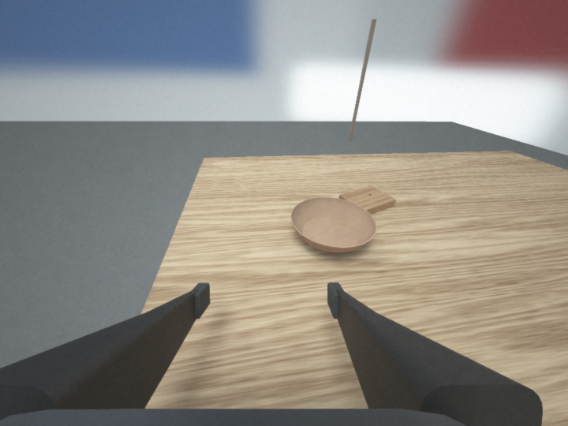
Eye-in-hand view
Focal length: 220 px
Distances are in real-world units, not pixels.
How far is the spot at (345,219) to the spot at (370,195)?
7 centimetres
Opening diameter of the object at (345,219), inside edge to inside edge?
9 centimetres
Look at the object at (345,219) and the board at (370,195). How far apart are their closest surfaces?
2 centimetres
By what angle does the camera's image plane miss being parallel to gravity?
34°
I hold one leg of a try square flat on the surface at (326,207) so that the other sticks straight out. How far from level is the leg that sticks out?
38°
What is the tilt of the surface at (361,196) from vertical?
90°
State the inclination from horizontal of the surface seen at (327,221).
0°
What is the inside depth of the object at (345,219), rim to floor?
2 centimetres
